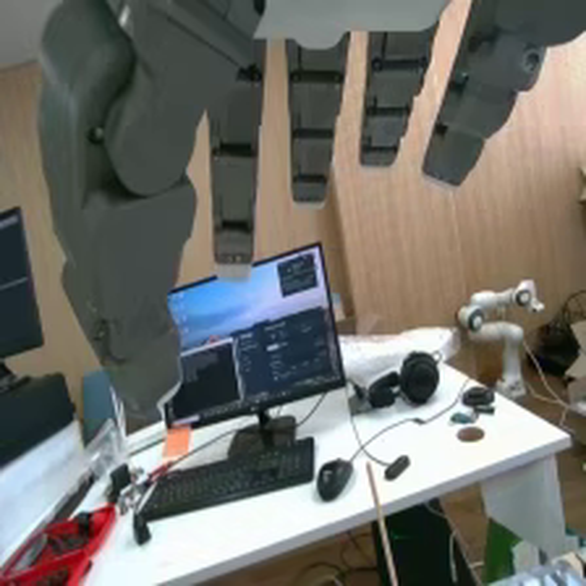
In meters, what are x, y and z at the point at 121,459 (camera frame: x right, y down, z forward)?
(-0.550, 0.396, 1.117)

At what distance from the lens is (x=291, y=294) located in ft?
3.418

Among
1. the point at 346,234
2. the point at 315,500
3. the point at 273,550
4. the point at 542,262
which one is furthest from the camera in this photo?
the point at 542,262

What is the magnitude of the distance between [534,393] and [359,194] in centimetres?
165.6

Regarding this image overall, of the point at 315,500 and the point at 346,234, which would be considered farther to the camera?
the point at 346,234

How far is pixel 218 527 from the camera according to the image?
0.761 meters

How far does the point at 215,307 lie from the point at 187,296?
3.65 inches

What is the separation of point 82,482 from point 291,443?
772 millimetres

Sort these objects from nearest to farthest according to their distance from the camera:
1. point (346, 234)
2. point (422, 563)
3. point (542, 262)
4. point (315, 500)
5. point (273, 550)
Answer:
point (273, 550) → point (315, 500) → point (422, 563) → point (346, 234) → point (542, 262)

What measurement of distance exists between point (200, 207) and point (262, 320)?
1.833m

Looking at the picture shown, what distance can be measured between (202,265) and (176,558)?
6.978ft

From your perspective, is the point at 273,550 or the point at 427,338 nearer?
the point at 273,550

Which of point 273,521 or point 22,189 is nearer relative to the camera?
point 273,521

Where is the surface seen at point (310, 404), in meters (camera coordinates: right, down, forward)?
(0.044, 0.283, 1.201)

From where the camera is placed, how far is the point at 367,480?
2.515ft

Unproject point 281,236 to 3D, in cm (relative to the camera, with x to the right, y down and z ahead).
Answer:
(-11.9, -31.6, 273.4)

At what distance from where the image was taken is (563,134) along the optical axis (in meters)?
2.703

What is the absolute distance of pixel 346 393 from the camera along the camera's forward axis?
119.3cm

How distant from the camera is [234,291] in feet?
3.478

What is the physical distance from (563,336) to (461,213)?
108.2 cm

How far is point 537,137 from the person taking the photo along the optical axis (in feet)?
8.885

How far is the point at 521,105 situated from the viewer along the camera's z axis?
2.670 metres

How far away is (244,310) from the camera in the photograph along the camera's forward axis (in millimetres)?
1055
